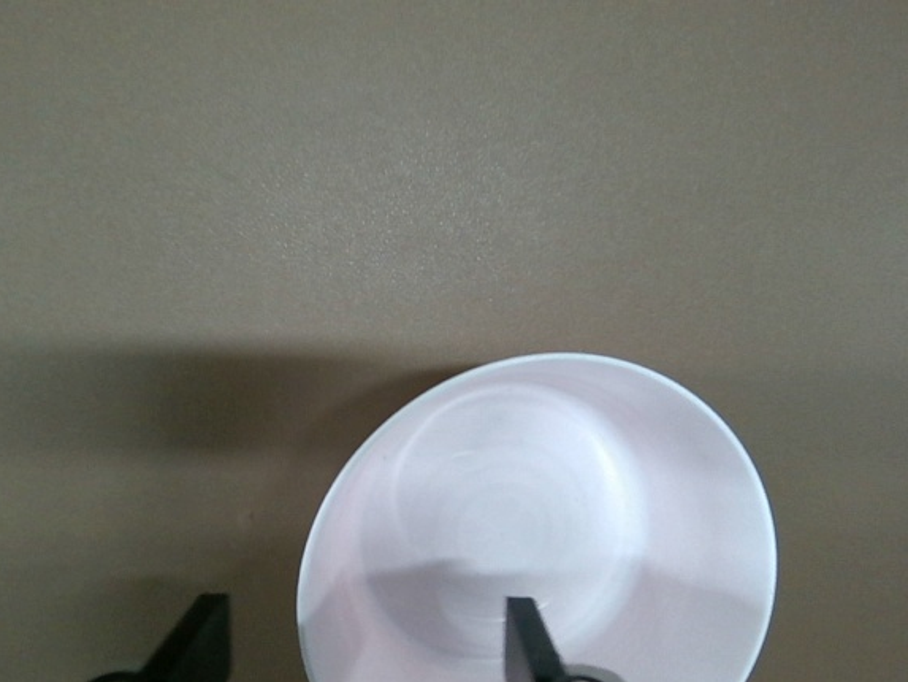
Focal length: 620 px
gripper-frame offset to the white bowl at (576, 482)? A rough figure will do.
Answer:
6 cm to the right, then 3 cm up, then 3 cm forward
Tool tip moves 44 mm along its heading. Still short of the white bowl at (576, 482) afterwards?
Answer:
nope
